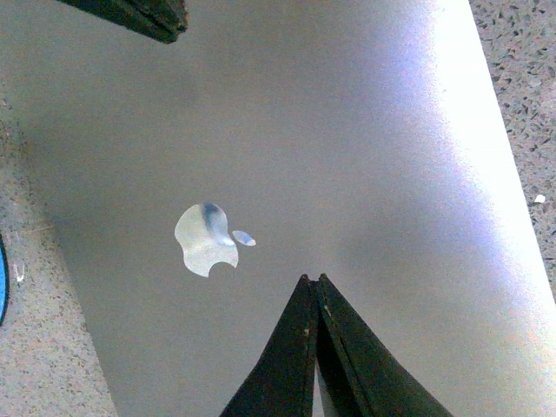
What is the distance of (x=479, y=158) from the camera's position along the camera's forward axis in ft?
0.38

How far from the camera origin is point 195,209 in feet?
0.53

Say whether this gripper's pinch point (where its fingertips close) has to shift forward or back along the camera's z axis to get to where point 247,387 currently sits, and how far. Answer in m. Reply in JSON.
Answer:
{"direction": "back", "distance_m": 0.041}

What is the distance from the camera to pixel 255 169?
143 millimetres

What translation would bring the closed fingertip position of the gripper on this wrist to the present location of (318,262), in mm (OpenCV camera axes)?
(7, -2, 36)

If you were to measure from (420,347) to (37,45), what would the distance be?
243mm

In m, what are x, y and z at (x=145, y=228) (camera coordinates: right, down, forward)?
(-0.068, 0.008, 0.177)

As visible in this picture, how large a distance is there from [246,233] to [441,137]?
84mm

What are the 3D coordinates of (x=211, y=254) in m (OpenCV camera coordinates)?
(-0.031, 0.019, 0.162)

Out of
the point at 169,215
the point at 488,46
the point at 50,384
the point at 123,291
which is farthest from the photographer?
the point at 50,384

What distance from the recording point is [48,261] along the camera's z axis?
0.707 ft

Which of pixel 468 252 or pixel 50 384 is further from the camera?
pixel 50 384

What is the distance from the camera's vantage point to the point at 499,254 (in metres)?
0.12

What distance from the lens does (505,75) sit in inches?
4.42

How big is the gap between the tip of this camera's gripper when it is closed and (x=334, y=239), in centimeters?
3.6

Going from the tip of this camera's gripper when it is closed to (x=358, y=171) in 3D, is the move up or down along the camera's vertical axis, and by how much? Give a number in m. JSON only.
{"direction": "up", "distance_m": 0.037}

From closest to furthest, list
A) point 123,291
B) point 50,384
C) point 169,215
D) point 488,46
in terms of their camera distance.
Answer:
point 488,46 → point 169,215 → point 123,291 → point 50,384

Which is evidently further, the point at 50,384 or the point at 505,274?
the point at 50,384

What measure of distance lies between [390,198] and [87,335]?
0.649ft

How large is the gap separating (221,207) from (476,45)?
11.2cm

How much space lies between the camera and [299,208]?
137 mm

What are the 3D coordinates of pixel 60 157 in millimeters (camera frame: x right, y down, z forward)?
(-125, -32, 198)

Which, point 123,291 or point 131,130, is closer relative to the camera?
point 131,130

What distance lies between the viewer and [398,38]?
0.376 feet

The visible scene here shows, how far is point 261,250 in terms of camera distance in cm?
14.9

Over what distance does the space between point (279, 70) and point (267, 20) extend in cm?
1.9

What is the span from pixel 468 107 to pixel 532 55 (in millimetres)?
25
